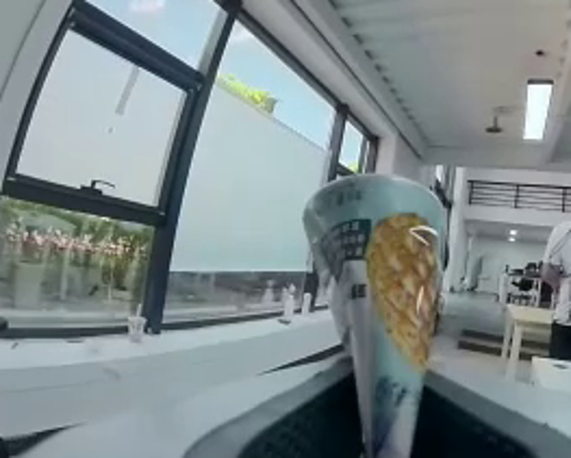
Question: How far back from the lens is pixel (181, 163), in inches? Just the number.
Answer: 75.3

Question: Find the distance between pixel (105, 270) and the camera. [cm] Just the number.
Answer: 173.8

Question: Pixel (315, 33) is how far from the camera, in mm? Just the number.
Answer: 2272

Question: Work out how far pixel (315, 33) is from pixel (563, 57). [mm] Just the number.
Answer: 2036

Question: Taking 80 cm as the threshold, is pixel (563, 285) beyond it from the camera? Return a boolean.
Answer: true

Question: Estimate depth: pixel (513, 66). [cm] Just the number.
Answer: 219.1

